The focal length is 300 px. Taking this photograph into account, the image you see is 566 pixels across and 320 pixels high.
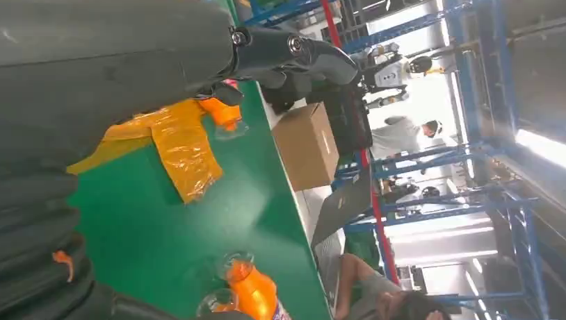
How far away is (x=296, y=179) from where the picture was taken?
0.86m

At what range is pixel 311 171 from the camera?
33.17 inches

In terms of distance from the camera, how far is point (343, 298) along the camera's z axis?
3.300 ft

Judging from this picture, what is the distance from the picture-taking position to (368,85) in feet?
8.22

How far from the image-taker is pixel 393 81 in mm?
2432
